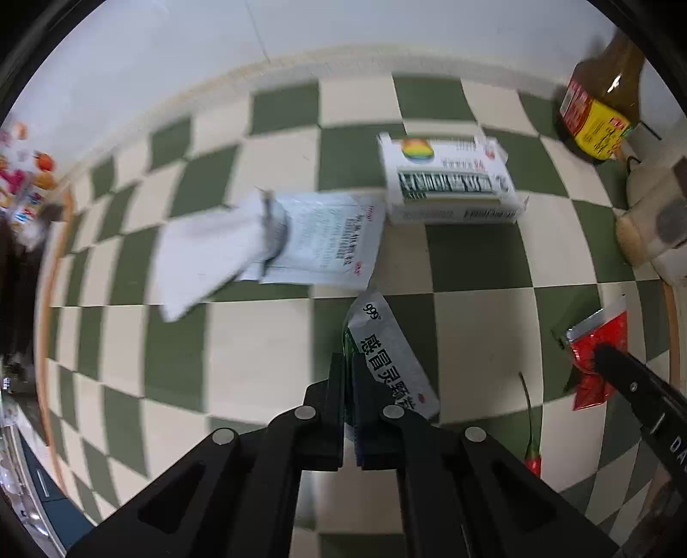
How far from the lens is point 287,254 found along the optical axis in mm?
198

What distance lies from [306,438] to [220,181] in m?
0.253

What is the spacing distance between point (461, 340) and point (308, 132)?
0.239 m

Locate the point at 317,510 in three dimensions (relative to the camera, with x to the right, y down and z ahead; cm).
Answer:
(-2.2, 15.8, 14.2)

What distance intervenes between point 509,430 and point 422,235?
161 millimetres

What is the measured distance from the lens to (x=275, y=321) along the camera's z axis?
18.5cm

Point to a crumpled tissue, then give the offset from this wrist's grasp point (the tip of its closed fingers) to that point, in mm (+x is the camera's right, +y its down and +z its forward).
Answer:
(266, 245), offset (-63, -72, 71)

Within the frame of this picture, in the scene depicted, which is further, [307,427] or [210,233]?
[210,233]

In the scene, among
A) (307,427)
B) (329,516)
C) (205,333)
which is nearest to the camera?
(307,427)

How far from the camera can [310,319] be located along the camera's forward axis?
0.600 feet

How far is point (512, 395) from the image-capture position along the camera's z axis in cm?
15.2

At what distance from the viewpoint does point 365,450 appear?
0.220 feet

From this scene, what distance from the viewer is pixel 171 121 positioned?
255mm

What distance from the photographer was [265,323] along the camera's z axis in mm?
185

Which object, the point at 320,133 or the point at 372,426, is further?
the point at 320,133

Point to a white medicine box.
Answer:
(447, 180)

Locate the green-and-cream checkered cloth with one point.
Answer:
(472, 339)

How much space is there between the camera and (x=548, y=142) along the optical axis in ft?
0.687

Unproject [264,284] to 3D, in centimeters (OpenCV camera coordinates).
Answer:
(-6.2, -0.6, 19.4)

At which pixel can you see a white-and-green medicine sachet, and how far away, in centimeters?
[389,359], 14.0 centimeters

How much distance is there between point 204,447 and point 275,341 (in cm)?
12.4
